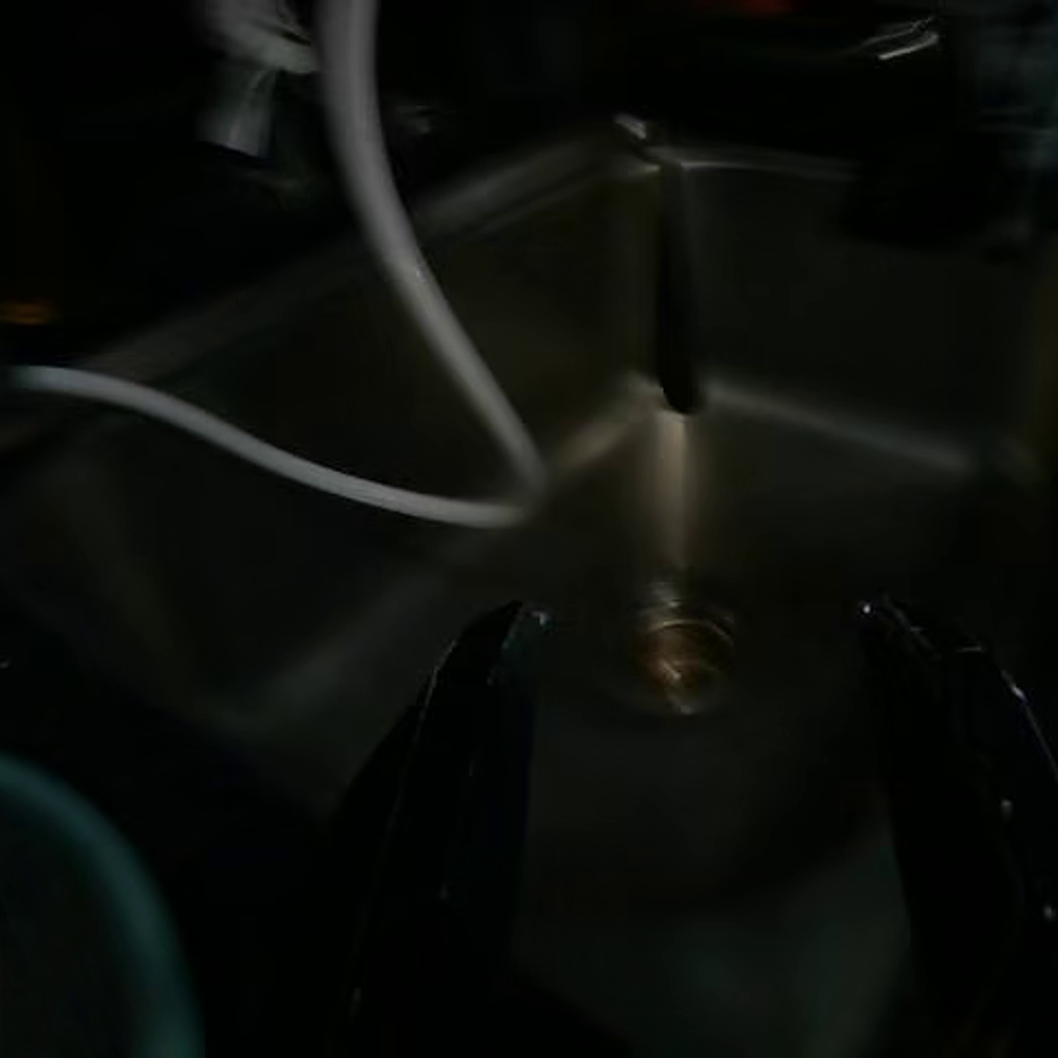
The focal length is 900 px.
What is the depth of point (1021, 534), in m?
0.547
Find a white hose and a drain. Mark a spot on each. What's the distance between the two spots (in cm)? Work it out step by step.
White hose: at (184, 417), depth ~ 39.3 cm
Drain: at (684, 627), depth ~ 55.1 cm
Gap across the image ~ 25.5 cm
Depth gap = 55.1 - 39.3 = 15.8 cm
Total distance = sqrt(gap across the image**2 + depth gap**2) = sqrt(25.5**2 + 15.8**2) = 30.0 cm
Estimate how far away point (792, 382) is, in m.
0.652
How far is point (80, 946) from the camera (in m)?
0.155
